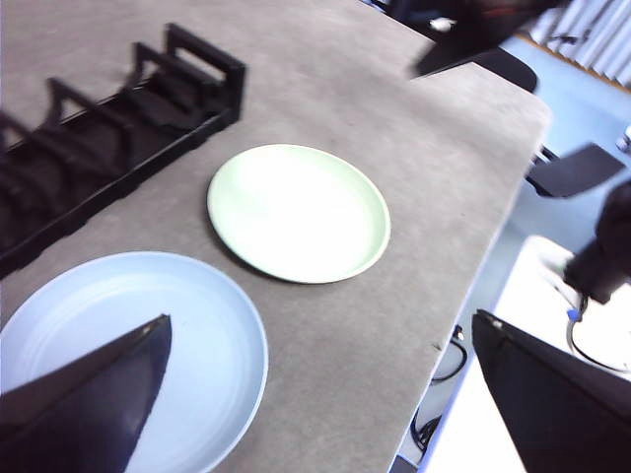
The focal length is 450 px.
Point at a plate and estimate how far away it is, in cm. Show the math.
Location: (297, 211)
Edge pixels: (210, 184), (387, 243)
Span in pixels = √((387 - 210)² + (243 - 184)²) = 187 px
Real span ≈ 20.5 cm
Distance from the camera = focal length × real span / span in pixels = 450 × 20.5 / 187 = 49.3 cm
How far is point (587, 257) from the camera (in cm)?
51.7
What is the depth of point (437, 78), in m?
0.793
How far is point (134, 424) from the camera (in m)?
0.110
